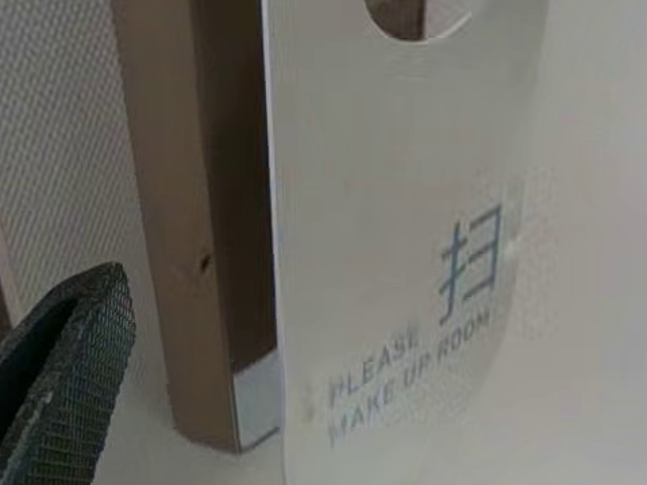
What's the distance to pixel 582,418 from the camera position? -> 49.5 centimetres.
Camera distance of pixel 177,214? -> Depth: 19.7 centimetres.
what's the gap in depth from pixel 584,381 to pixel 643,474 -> Estimated 17.5 centimetres.
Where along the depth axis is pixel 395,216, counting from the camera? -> Looks like 19.7 centimetres.
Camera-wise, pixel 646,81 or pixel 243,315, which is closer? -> Pretty sure it's pixel 243,315.
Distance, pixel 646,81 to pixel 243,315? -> I get 24.7 centimetres.
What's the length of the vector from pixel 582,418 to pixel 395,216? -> It's about 34.4 centimetres.
